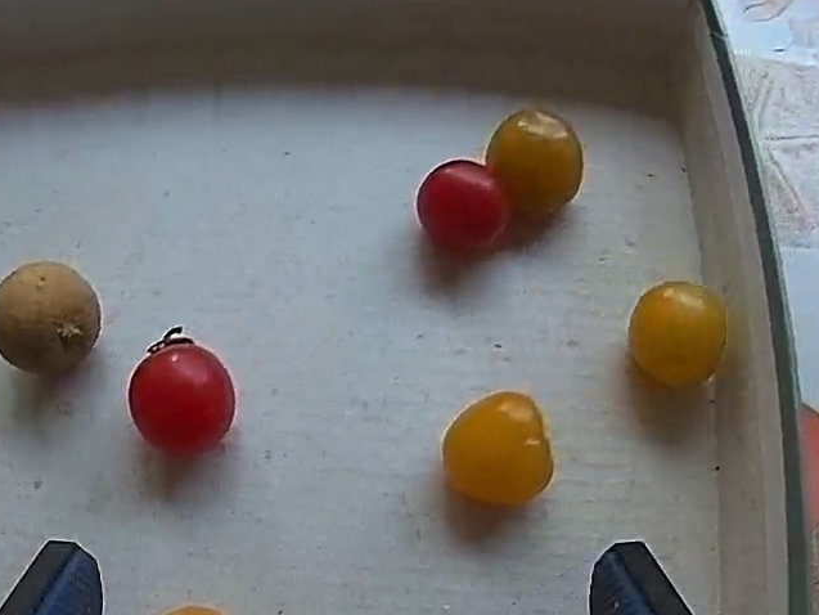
Can you estimate how wide the yellow cherry tomato seen at x=498, y=452 actually is (centimeters)? Just the number. Answer: 2.0
What distance is the yellow cherry tomato seen at x=498, y=452 from the camera at (centimeters)? Just the number. Answer: 14.5
What distance separates the brown round fruit seen at x=40, y=313 from the camera (centimeters)? Just the number. Answer: 15.3
